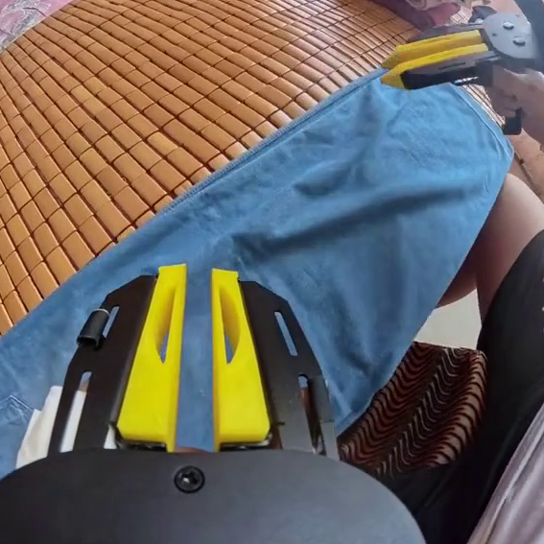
[INFO] point <198, 264> depth from viewpoint: 256 mm
[INFO] woven bamboo mat (x, y): <120, 84>
[INFO] camera depth of point <272, 389>: 73 mm
